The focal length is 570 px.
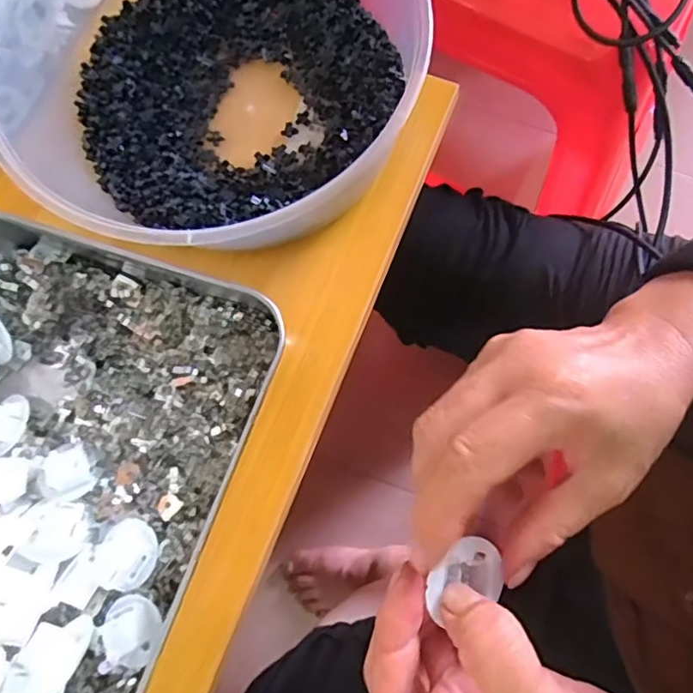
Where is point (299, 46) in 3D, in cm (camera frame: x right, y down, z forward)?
(-3.0, -20.3, 37.5)

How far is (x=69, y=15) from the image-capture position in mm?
402

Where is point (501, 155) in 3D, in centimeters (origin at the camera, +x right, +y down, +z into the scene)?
(26.3, -32.3, 90.4)

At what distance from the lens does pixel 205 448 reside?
336 mm

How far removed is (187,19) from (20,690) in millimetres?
382

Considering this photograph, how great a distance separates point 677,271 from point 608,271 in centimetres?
15.1

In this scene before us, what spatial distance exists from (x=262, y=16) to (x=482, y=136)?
61.8 centimetres

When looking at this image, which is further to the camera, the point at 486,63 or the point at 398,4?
the point at 486,63

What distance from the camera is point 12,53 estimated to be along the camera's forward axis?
0.369 metres

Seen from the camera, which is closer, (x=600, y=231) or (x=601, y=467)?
(x=601, y=467)

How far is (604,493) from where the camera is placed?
213mm

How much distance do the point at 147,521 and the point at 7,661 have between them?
7.6 centimetres

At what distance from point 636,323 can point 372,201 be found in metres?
0.191

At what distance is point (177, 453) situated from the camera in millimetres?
338

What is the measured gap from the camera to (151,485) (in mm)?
337

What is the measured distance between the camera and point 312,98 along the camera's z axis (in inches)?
14.57

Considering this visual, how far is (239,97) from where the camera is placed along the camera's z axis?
38.1 centimetres

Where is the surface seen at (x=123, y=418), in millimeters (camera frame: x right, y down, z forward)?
(-119, 37, 350)

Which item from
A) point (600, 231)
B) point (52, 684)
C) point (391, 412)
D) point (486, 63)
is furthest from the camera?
point (391, 412)

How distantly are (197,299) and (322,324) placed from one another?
3.02 inches

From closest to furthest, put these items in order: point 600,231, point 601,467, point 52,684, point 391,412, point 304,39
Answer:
1. point 601,467
2. point 52,684
3. point 304,39
4. point 600,231
5. point 391,412

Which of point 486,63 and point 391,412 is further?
point 391,412

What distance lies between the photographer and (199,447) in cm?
33.7
